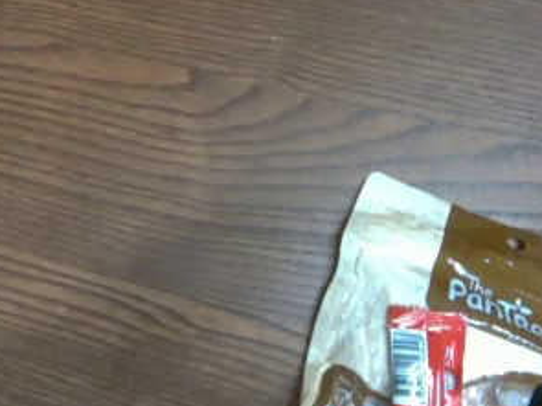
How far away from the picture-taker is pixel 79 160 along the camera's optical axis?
0.326 m

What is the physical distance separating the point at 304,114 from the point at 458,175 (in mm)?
85

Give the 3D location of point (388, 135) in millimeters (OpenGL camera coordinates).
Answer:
(61, 36, -326)

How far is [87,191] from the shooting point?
322mm

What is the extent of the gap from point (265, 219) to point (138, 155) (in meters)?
0.079

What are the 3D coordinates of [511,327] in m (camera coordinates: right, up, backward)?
(0.106, -0.056, -0.280)

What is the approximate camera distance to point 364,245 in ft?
0.981

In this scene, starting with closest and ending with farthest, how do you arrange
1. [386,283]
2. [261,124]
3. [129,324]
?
[386,283], [129,324], [261,124]

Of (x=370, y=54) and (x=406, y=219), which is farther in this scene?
(x=370, y=54)

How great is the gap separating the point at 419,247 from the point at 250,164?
0.315 ft

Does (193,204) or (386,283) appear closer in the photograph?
(386,283)

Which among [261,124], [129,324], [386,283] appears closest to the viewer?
[386,283]

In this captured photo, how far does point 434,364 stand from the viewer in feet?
0.885

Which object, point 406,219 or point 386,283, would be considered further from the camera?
point 406,219

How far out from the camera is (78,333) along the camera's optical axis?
1.008 ft

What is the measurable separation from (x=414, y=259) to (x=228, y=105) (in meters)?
0.127

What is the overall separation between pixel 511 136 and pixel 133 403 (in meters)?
0.239

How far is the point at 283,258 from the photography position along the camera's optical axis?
314mm

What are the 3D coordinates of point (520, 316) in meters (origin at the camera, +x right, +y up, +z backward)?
(0.111, -0.051, -0.283)

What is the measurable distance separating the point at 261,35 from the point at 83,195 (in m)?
0.134

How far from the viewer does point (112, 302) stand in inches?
12.21

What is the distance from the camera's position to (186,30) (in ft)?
1.115

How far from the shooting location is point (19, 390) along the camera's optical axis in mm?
302
